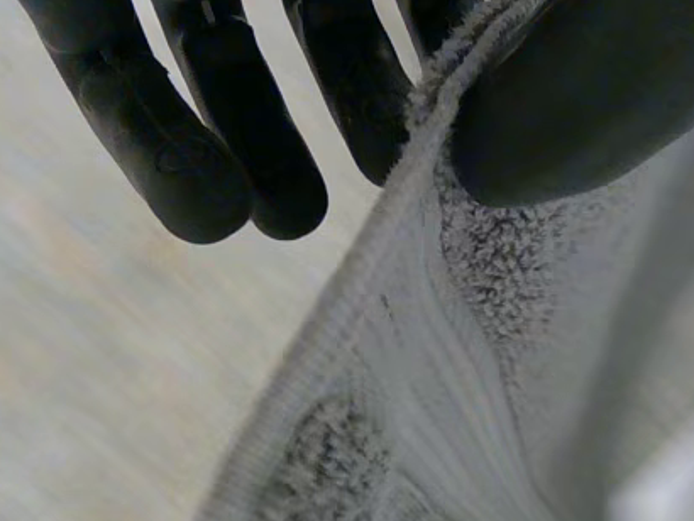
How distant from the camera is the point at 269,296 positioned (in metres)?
0.528

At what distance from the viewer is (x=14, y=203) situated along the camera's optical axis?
1.656 ft

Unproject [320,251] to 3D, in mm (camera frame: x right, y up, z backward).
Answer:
(-20, 8, -537)

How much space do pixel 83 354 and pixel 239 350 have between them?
0.112m

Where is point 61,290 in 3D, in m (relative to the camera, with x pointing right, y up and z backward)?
(-0.210, -0.022, -0.505)

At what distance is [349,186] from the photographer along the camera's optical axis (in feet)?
1.780

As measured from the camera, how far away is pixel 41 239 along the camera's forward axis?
50.6cm

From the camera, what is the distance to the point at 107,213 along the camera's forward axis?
0.514 metres

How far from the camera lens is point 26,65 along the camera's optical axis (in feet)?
1.682

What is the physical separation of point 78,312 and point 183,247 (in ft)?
0.291

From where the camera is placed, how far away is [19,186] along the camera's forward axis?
50.6 cm

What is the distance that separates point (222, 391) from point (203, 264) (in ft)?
0.323

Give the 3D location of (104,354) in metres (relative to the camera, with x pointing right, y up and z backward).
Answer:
(-0.179, -0.069, -0.506)

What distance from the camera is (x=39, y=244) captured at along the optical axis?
19.90 inches

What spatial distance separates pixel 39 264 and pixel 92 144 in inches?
3.84

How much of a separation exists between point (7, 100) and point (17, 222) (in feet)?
0.303

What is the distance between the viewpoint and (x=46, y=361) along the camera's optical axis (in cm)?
50.0
